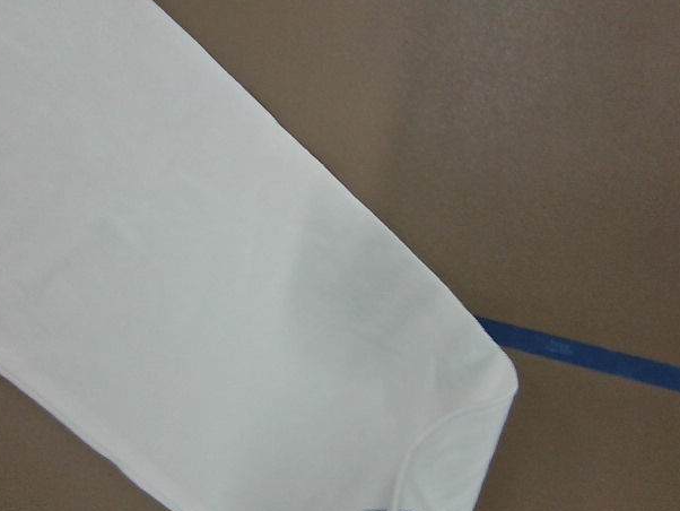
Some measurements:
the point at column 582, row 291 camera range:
222 mm.
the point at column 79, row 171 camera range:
256 mm.
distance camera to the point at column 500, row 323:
226 mm.
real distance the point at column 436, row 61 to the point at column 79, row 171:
179 mm.
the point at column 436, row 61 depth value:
241 mm.
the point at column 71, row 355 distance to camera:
250 mm.
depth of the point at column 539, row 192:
229 mm.
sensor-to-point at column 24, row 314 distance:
254 mm.
